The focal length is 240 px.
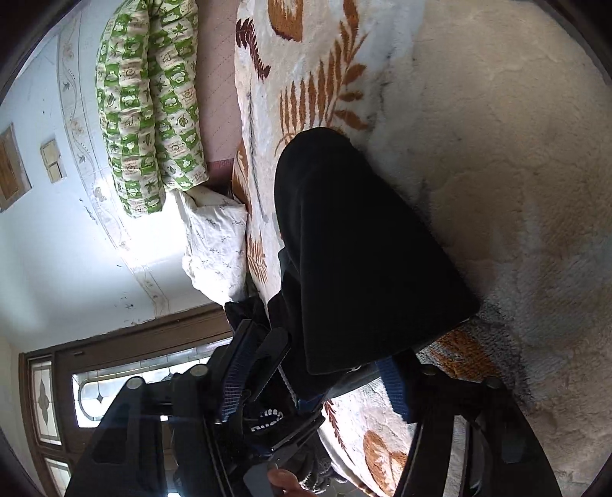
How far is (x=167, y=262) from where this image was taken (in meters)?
1.042

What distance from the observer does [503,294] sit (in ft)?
0.217

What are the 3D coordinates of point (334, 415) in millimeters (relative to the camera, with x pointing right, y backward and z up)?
(31, -280, -214)

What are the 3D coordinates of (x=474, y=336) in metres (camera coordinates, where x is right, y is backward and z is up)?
(0.071, -0.082, -0.033)

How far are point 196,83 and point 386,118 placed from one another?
0.452 m

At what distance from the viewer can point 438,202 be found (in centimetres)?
8.8

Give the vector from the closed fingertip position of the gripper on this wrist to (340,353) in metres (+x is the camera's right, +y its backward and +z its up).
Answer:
(0.010, 0.043, 0.001)

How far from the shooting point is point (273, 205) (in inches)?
12.56

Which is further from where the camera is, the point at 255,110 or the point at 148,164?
the point at 148,164

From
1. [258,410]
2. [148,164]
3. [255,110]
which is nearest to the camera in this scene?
[255,110]

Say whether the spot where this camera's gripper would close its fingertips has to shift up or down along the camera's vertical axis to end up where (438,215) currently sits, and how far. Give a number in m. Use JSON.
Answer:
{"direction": "up", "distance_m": 0.057}

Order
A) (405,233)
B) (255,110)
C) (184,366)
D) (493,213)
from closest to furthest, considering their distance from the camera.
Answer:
(493,213)
(405,233)
(255,110)
(184,366)

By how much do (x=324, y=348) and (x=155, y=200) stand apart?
0.492m

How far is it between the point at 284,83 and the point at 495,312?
254 millimetres

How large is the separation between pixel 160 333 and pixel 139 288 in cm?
29.7

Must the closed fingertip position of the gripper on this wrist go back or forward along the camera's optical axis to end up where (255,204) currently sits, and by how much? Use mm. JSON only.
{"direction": "forward", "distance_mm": 314}

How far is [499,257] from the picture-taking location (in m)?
0.066

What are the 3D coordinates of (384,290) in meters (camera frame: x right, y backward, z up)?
(0.028, -0.089, -0.011)

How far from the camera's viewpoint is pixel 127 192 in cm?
35.1

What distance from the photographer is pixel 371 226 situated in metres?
0.100

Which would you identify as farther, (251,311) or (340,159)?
(251,311)

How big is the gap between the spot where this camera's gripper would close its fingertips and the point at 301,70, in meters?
0.205

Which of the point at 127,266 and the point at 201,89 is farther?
the point at 127,266

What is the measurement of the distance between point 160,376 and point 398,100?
146.1 cm

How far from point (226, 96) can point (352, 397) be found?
1.833 ft

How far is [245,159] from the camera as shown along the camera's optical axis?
441 mm

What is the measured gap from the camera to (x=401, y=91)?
83mm
